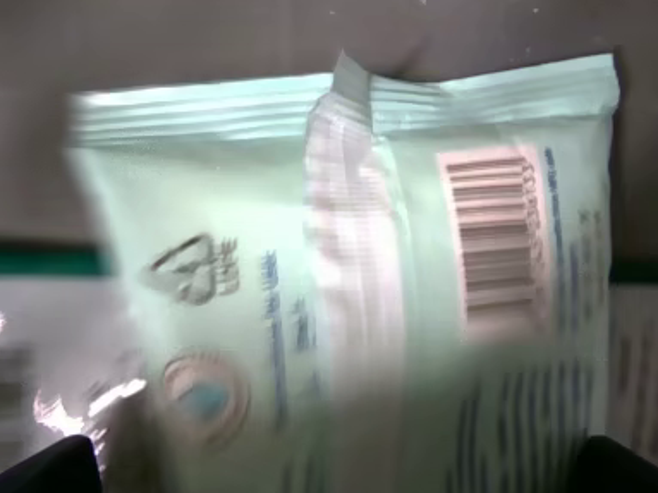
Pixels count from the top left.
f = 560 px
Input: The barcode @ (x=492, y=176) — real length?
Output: 0.03 metres.
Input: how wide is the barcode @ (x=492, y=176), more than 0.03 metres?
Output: No
